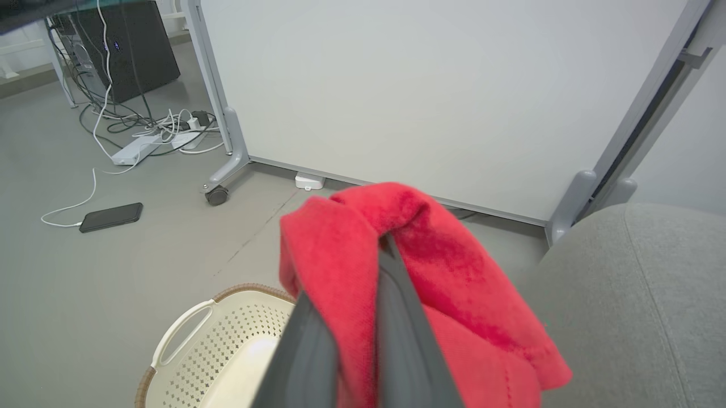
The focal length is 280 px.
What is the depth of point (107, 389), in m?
0.479
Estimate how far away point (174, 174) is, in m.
0.995
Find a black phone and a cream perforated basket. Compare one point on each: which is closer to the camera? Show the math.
Black phone: at (110, 217), depth ≈ 81.4 cm
Cream perforated basket: at (193, 351), depth ≈ 42.6 cm
Comparison: 42.6 < 81.4
Closer: cream perforated basket
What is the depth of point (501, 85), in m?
0.552
